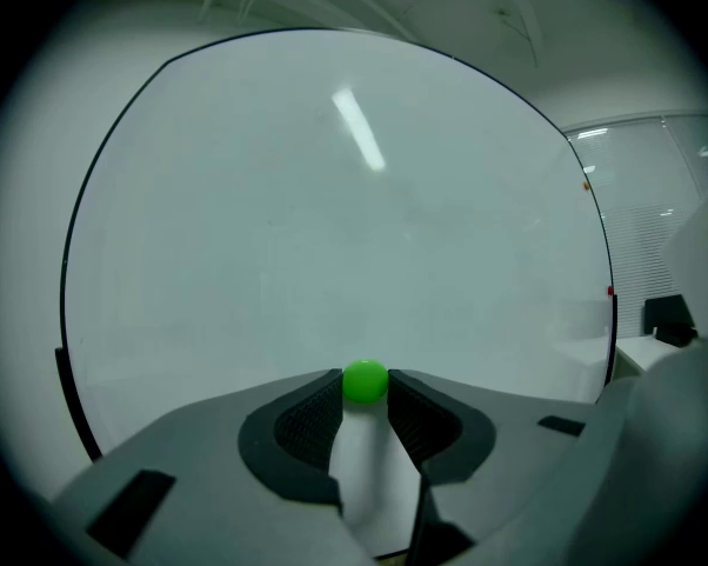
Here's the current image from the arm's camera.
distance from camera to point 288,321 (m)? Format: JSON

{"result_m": 0.10}

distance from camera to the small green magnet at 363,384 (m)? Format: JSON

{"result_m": 0.10}

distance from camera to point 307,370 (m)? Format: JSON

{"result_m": 0.10}

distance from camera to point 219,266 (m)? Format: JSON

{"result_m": 0.10}

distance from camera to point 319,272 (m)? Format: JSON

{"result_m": 0.11}

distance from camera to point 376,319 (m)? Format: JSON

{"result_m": 0.11}

